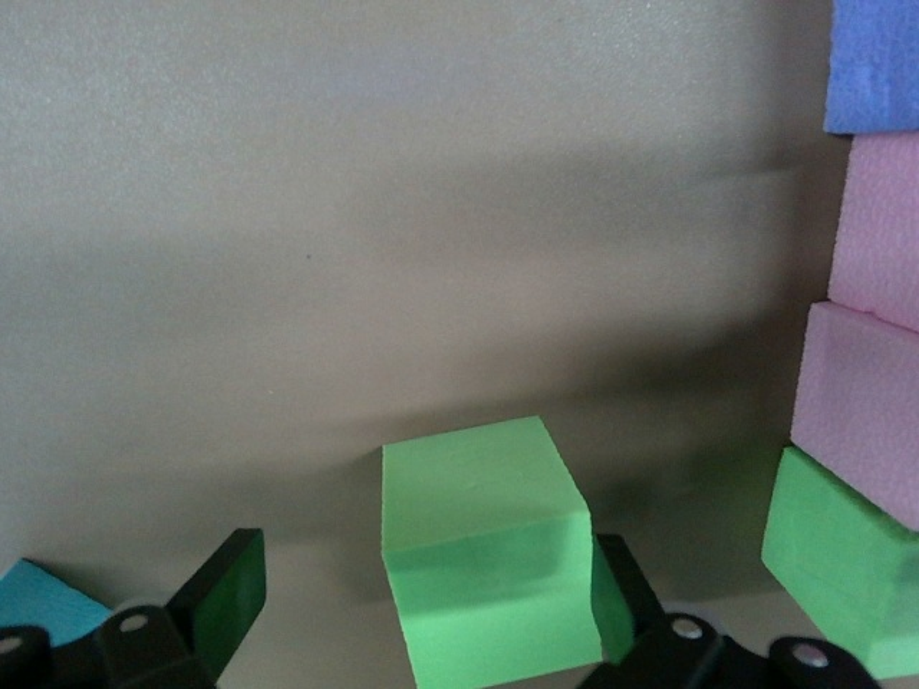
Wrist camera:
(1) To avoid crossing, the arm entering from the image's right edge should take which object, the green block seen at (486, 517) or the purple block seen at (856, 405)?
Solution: The purple block.
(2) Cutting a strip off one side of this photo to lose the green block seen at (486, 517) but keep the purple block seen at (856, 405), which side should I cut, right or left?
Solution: Left.
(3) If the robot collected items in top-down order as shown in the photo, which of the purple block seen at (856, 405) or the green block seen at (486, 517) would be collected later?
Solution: The green block.
